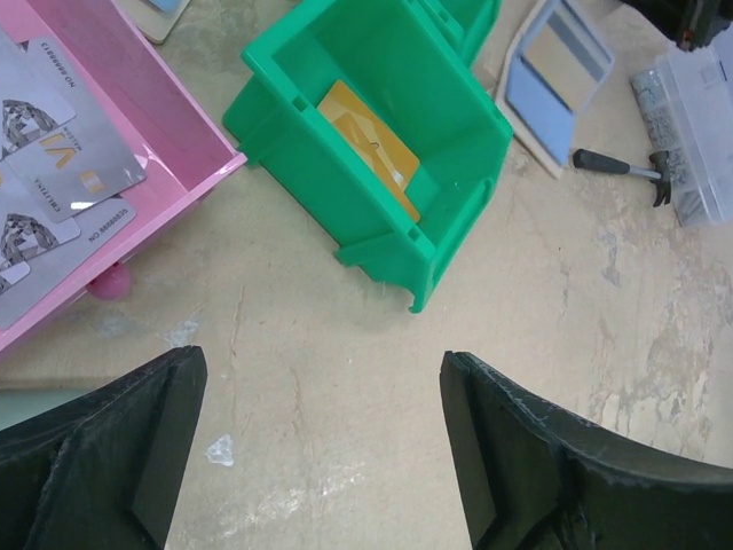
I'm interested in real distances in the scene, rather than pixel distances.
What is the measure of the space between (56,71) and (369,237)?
18.9cm

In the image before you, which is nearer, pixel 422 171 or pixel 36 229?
pixel 36 229

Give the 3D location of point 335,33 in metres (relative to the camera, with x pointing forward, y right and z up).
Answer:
(0.329, -0.021, 0.161)

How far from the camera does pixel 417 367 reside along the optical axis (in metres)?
0.357

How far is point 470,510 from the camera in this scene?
11.7 centimetres

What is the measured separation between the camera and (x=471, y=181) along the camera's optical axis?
0.361m

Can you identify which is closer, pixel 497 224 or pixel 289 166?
pixel 289 166

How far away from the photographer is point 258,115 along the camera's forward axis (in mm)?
269

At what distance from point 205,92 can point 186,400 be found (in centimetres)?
22.7

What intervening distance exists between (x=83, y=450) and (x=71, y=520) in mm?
10

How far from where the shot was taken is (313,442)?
0.304m

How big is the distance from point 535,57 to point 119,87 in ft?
1.303

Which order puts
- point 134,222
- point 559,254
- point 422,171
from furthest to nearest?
point 559,254 → point 422,171 → point 134,222

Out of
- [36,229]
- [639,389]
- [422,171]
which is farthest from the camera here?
[639,389]

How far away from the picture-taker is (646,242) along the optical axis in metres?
0.555

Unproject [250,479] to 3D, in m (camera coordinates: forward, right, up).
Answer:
(0.280, -0.067, -0.117)

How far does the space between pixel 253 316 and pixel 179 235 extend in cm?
6.4

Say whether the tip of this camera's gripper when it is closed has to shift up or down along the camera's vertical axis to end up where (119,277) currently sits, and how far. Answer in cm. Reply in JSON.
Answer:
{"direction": "up", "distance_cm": 2.4}

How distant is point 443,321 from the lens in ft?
1.237

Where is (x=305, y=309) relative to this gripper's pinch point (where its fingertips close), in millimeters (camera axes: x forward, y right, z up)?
(166, -26, 3)

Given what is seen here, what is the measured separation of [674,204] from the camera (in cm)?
59.9

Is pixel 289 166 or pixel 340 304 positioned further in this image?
pixel 340 304

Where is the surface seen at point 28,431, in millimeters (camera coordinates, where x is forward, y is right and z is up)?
(80, -57, -26)

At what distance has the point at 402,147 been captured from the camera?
0.367 metres

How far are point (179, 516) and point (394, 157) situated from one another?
0.267 metres

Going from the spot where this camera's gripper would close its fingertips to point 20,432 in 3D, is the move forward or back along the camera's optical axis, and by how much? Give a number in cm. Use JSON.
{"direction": "back", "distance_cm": 6.8}

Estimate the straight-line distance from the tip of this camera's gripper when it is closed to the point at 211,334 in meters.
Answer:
0.151
